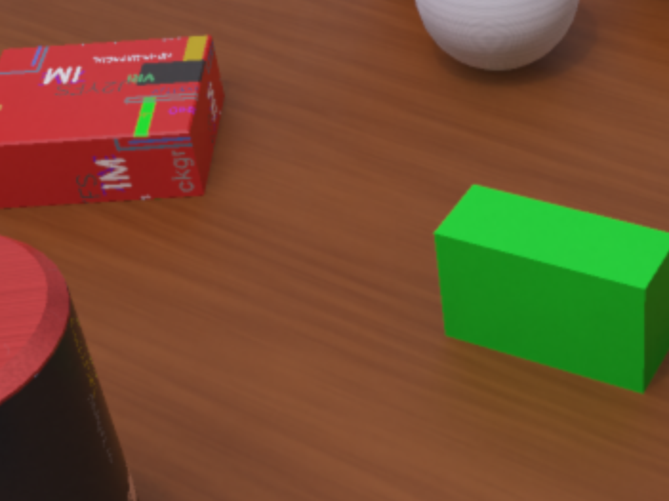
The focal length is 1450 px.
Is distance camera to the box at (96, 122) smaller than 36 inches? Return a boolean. True
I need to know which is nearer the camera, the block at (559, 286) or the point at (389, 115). The block at (559, 286).
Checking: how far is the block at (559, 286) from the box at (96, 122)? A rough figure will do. 8 inches.
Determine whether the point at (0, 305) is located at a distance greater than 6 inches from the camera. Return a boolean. True
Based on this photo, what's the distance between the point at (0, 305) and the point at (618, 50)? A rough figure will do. 13 inches.
